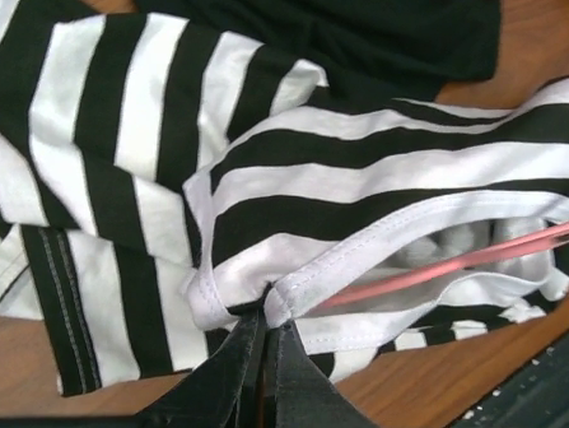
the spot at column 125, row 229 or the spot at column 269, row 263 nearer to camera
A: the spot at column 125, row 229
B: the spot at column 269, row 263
B

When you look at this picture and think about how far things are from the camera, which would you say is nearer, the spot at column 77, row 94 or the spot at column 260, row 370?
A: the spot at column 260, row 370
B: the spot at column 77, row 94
A

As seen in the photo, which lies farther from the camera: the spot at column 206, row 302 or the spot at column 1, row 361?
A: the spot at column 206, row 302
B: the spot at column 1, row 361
B

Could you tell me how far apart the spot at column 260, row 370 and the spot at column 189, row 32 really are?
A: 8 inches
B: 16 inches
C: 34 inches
A

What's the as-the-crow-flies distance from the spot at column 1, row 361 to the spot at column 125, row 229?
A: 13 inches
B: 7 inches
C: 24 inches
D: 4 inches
D

